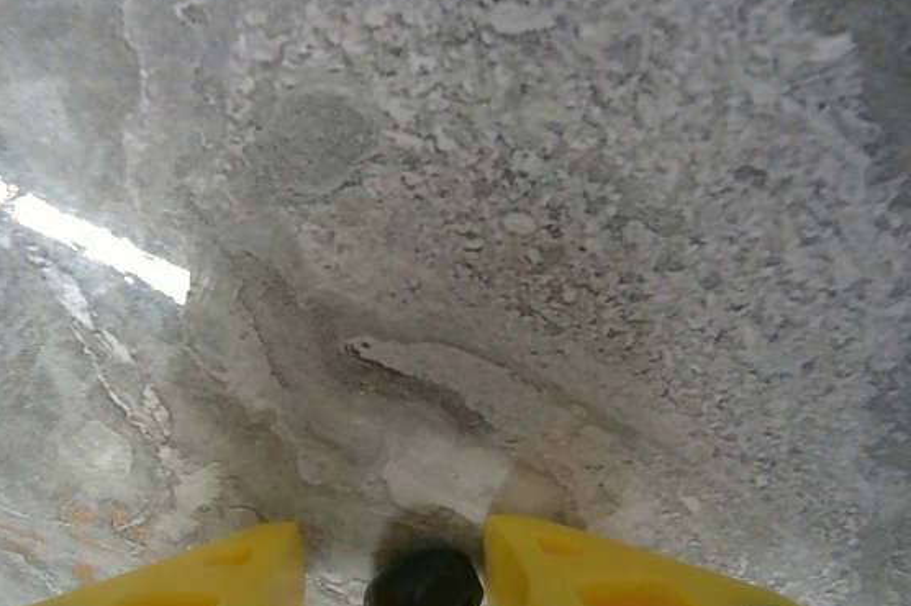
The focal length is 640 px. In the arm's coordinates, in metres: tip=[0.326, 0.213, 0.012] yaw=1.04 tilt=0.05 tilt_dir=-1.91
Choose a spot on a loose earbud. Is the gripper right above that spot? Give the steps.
Loose earbud: pixel (423, 601)
Where the gripper would land: (396, 545)
Offset right in the picture ≈ 0.004 m
Offset up in the picture ≈ -0.005 m
Picture right, in the arm's axes = (cos(yaw), sin(yaw)) = (cos(1.04), sin(1.04)) = (0.506, 0.862)
Picture up, in the arm's axes = (-sin(yaw), cos(yaw)) = (-0.862, 0.506)
Move = offset right · picture right + offset up · picture up = 0.004 · (0.506, 0.862) + (-0.005) · (-0.862, 0.506) = (0.006, 0.001) m
Goal = tip + move = (0.326, 0.213) + (0.006, 0.001) = (0.332, 0.214) m
Distance to move = √(0.006² + 0.001²) = 0.006 m
Lined up (within 0.02 m)? 0.006 < 0.02, so yes
